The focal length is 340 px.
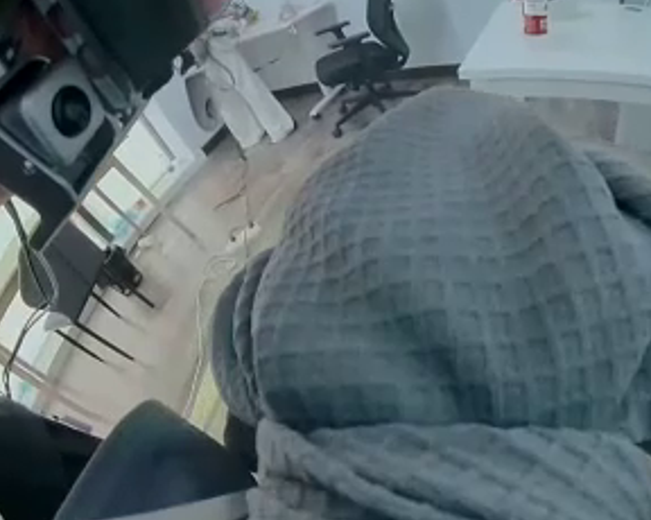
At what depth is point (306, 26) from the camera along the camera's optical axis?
246.6cm

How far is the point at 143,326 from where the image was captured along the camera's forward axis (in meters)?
2.06

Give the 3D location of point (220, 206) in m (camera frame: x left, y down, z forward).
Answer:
(0.716, -0.360, 2.474)

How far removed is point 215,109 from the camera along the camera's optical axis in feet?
9.06

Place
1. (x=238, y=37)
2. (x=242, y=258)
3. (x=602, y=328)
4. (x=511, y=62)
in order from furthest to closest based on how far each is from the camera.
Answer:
1. (x=238, y=37)
2. (x=242, y=258)
3. (x=511, y=62)
4. (x=602, y=328)

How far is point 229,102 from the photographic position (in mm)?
2675

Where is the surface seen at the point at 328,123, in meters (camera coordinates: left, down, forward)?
(0.011, -1.025, 2.635)

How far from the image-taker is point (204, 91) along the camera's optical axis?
2691 millimetres

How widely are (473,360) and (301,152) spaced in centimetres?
255.6

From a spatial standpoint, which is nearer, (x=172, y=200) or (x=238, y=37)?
(x=238, y=37)

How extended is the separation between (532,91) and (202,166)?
2918 mm

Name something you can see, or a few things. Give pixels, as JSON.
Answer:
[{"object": "grey waffle-weave towel", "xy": [459, 322]}]

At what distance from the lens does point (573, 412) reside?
0.177 feet

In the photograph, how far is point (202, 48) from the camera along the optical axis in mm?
2394

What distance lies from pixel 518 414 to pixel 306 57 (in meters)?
3.32

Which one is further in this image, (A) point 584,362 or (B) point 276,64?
(B) point 276,64

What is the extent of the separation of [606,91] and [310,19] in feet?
8.07

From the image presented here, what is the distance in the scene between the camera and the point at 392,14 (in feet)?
6.31
